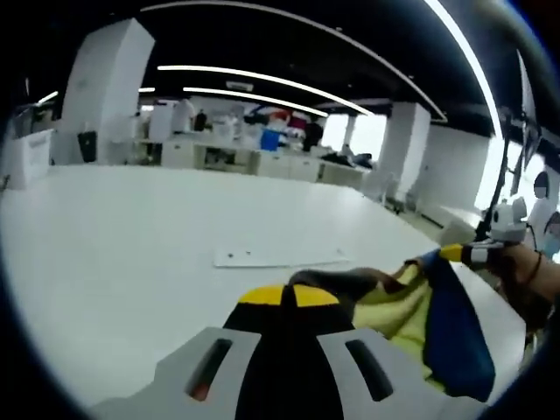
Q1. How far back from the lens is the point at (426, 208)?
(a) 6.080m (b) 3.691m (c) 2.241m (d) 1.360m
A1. b

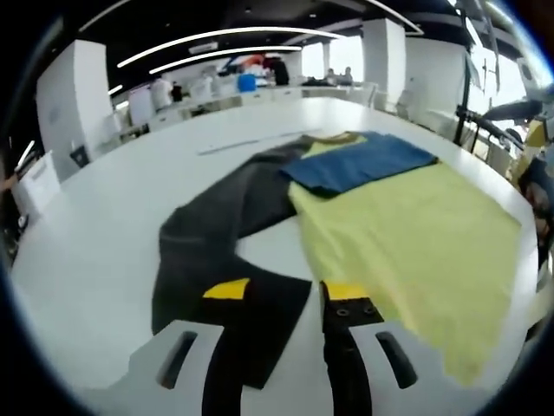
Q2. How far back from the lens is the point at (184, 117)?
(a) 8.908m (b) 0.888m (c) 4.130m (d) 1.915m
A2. d

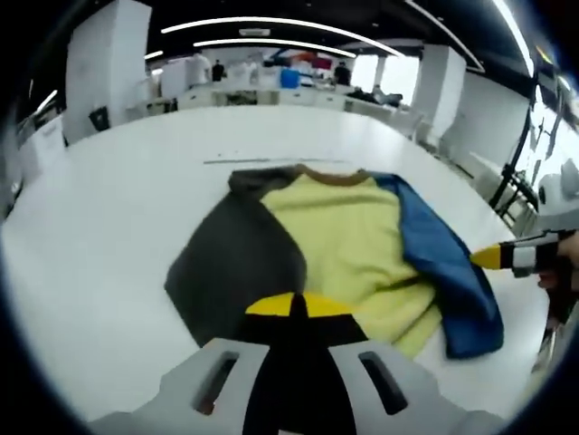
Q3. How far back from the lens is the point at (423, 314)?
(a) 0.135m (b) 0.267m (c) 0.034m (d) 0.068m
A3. a

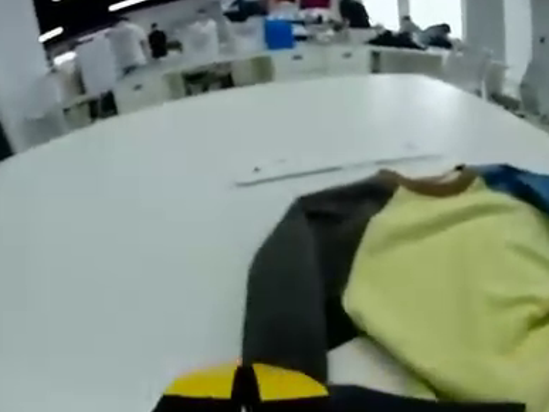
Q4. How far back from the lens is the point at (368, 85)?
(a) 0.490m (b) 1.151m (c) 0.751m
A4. c

